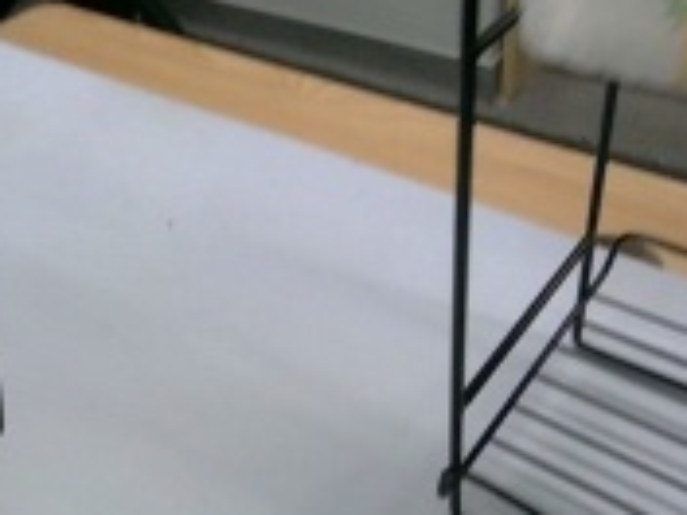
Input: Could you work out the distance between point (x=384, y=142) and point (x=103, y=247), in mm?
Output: 194 millimeters
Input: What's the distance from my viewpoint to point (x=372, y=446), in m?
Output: 0.347 meters
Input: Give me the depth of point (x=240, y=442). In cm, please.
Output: 35.2 centimeters
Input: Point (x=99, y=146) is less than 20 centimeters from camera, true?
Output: no
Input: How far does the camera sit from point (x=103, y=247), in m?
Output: 0.450 meters
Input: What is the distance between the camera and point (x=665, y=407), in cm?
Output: 35.5 centimeters
